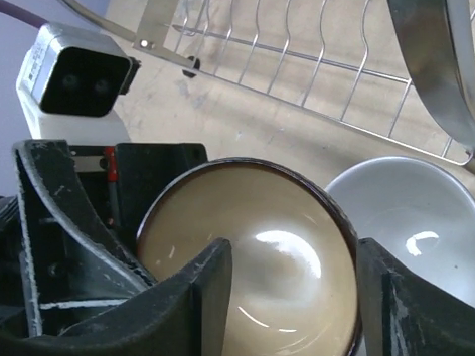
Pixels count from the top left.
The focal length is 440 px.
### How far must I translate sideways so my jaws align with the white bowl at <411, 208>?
0.070 m right.

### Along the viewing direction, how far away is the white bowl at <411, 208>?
Approx. 0.267 m.

